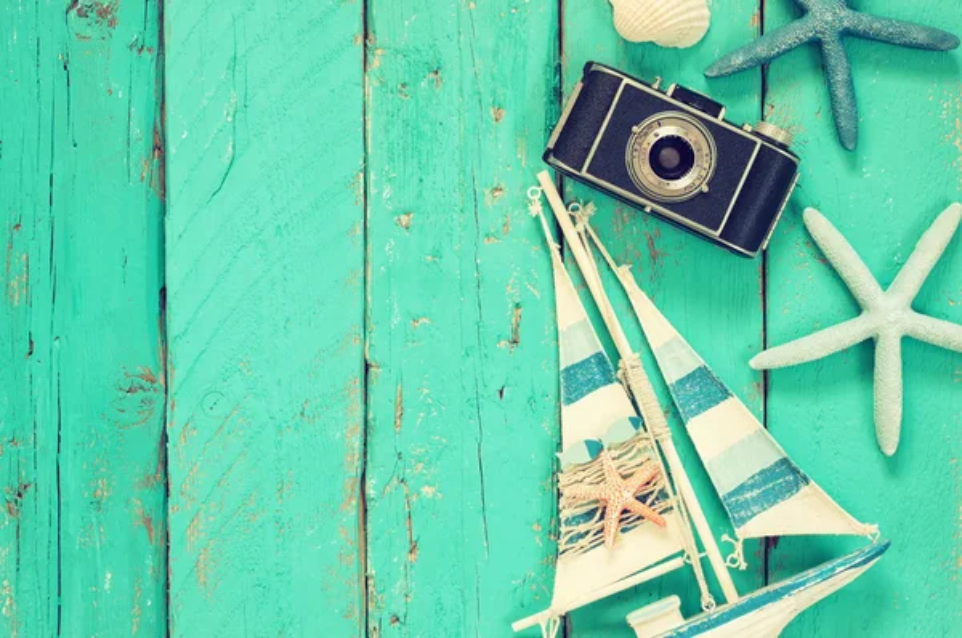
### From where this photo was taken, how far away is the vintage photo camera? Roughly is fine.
About 0.94 m.

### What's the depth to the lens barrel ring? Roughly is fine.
Around 0.94 m.

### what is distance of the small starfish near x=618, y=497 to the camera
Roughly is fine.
The small starfish near x=618, y=497 sits about 0.95 m away.

